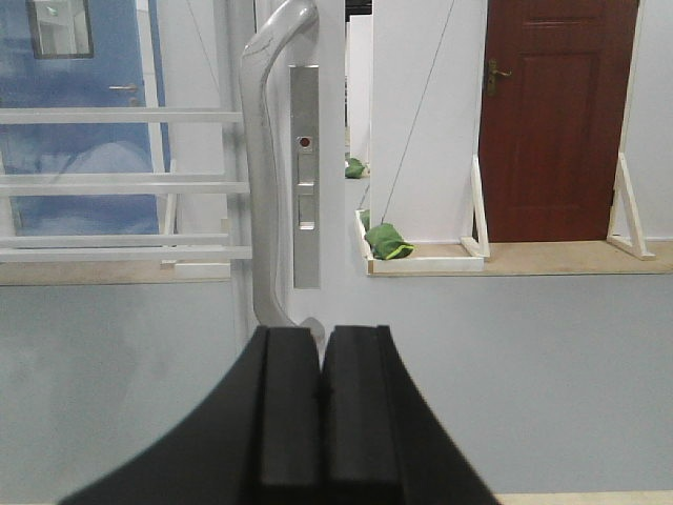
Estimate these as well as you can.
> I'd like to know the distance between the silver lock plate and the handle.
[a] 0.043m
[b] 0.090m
[a] 0.043m
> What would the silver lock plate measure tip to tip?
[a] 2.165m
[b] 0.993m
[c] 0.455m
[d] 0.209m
[d] 0.209m
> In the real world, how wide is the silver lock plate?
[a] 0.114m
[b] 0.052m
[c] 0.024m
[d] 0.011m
[c] 0.024m
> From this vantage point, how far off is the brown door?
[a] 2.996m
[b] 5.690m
[a] 2.996m
